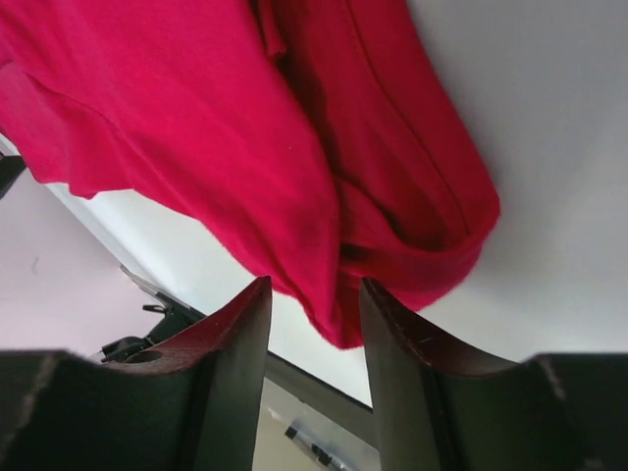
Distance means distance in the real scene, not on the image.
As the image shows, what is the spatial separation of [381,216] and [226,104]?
0.07 meters

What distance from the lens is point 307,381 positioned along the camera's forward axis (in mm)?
437

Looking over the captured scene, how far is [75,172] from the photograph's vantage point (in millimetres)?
267

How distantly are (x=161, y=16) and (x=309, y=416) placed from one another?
586 millimetres

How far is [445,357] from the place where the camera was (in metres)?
0.07

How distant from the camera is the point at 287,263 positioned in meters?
0.17

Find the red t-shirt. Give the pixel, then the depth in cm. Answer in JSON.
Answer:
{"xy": [339, 324], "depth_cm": 17.1}

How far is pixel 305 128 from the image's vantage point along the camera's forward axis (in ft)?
0.40

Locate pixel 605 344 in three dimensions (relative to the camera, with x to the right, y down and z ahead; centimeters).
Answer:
(9.8, 3.7, 12.5)

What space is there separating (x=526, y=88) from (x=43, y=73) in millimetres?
224

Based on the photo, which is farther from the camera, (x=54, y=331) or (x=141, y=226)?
(x=54, y=331)

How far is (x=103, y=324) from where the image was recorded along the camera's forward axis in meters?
0.89

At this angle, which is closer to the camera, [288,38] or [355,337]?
[288,38]

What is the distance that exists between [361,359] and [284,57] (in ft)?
0.75

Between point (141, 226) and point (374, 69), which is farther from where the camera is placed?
point (141, 226)

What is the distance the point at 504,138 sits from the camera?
0.320ft

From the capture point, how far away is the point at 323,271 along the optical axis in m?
0.16

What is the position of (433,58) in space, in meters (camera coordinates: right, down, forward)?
(0.030, -0.043, 0.094)
